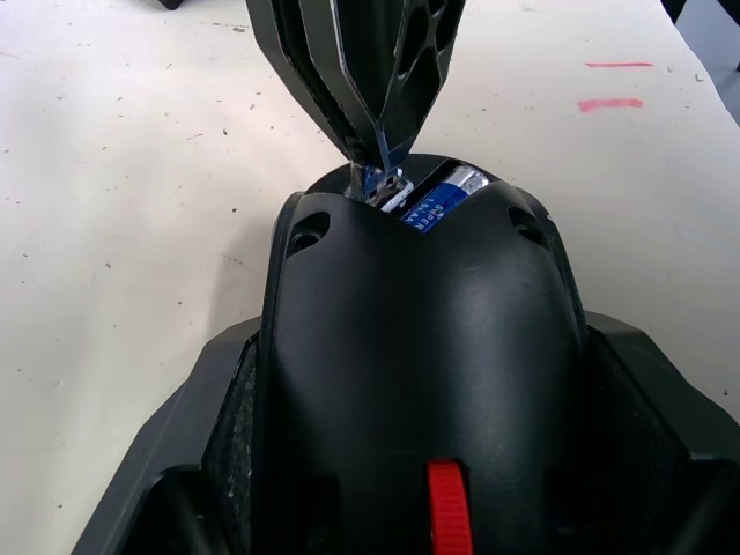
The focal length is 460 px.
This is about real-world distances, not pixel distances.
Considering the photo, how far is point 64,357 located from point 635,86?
18.4 cm

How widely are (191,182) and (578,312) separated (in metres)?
0.103

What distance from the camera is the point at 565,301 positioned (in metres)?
0.083

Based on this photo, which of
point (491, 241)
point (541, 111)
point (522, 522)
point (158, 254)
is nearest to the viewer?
point (522, 522)

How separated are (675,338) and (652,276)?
0.016 meters

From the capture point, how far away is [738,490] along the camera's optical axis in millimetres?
55

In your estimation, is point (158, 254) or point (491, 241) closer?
point (491, 241)

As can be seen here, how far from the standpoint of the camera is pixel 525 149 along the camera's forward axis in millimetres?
133

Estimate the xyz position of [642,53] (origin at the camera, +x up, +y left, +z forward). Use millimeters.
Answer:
(80, -97, 159)

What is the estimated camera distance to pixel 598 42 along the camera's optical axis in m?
0.161

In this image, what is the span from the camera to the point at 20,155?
0.429 feet

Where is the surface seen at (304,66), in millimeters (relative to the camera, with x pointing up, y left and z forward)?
(33, 10, 69)

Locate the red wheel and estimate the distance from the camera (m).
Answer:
[445, 505], 0.061 m

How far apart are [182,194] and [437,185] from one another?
70mm

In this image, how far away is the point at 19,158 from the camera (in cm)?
13.0

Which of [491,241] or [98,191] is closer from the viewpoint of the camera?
[491,241]

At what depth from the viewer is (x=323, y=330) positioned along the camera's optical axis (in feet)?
0.244

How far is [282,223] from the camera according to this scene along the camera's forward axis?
93 millimetres
